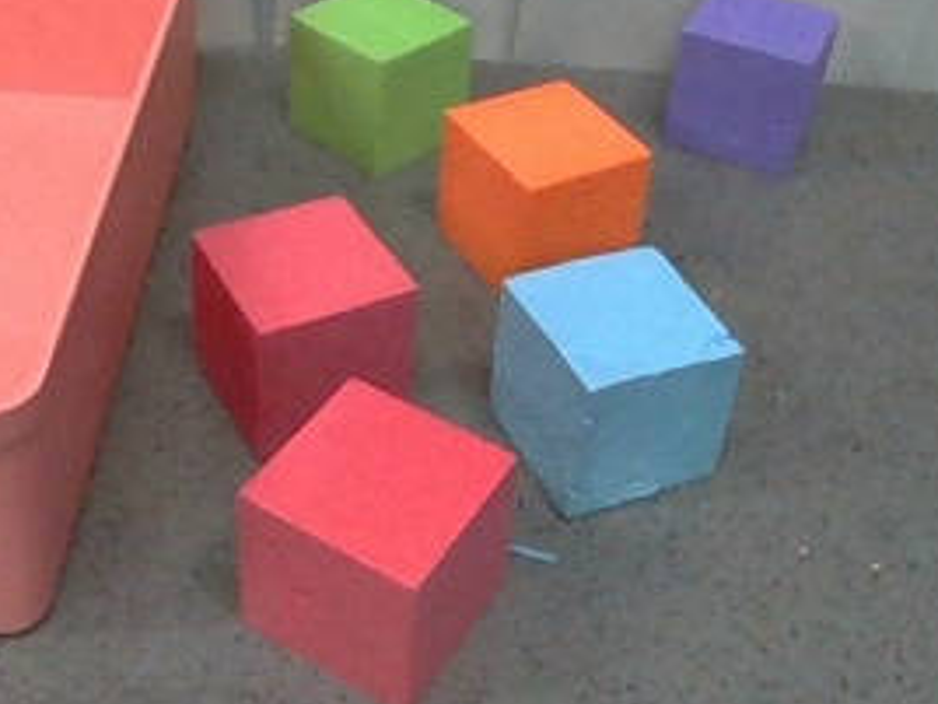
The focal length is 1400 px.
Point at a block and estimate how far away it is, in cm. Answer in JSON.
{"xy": [376, 523], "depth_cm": 38.6}
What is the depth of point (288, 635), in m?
0.413
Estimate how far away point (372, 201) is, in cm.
62.1
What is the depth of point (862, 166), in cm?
66.9
